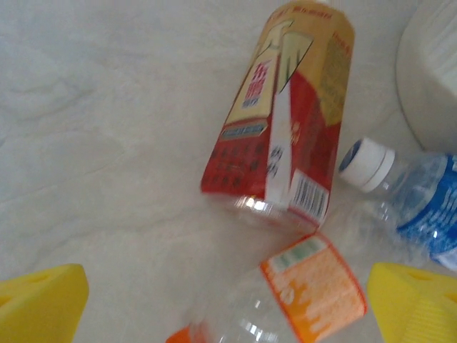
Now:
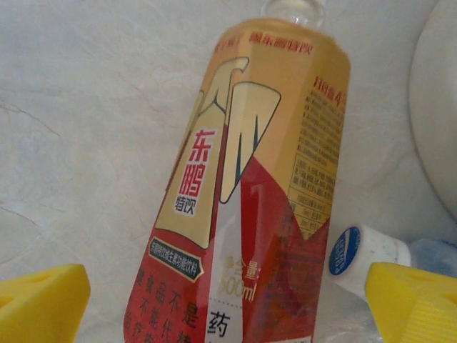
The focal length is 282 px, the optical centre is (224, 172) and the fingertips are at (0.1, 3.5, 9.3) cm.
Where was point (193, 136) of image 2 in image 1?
[253, 68]
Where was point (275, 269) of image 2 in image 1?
[310, 131]
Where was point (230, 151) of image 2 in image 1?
[282, 67]
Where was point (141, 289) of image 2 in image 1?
[216, 159]
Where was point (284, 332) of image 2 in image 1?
[314, 174]
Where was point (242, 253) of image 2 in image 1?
[290, 118]
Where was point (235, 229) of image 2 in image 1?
[285, 107]
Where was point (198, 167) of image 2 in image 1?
[260, 80]
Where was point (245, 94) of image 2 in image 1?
[292, 37]
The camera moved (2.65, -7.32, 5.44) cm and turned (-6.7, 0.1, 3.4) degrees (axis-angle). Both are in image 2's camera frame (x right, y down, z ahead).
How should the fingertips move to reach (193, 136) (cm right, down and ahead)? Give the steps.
Match in image 1: (253, 68)
Lens distortion: small
With the camera's turn undone = (253, 68) rotated by (6.7, -0.1, -3.4) degrees = (246, 27)
Disparity in y = 27 − 136 = -109 px
Pixels from centre = 27 − 172 = -145 px
Depth = (focal length × move down − pixels from centre × move ahead) / disparity = (282 × (-7.32) − (-145) × 5.44) / (-109) = (-2064.24 − (-788.8)) / (-109) = -1275.44 / (-109) = 11.7 cm
Right of the camera = (x − centre x) × depth / focal length = (193 − 224) × 11.7 / 282 = -1.3 cm
Down from the camera = (y − centre y) × depth / focal length = (136 − 172) × 11.7 / 282 = -1.5 cm
Offset = (right, down, depth) − fingertips = (-1.3, -1.5, 11.7) − (0.1, 3.5, 9.3) = (-1.4, -5.0, 2.4) cm
Is that point where the fingertips would close? no
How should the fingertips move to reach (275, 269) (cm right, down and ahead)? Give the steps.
Match in image 1: (310, 131)
Lens distortion: small
With the camera's turn undone = (310, 131) rotated by (6.7, -0.1, -3.4) degrees = (308, 91)
Disparity in y = 91 − 269 = -178 px
Pixels from centre = 91 − 172 = -81 px
Depth = (focal length × move down − pixels from centre × move ahead) / disparity = (282 × (-7.32) − (-81) × 5.44) / (-178) = (-2064.24 − (-440.64)) / (-178) = -1623.6 / (-178) = 9.1 cm
Right of the camera = (x − centre x) × depth / focal length = (275 − 224) × 9.1 / 282 = 1.6 cm
Down from the camera = (y − centre y) × depth / focal length = (269 − 172) × 9.1 / 282 = 3.1 cm
Offset = (right, down, depth) − fingertips = (1.6, 3.1, 9.1) − (0.1, 3.5, 9.3) = (1.5, -0.4, -0.2) cm
Is that point where the fingertips would close? yes
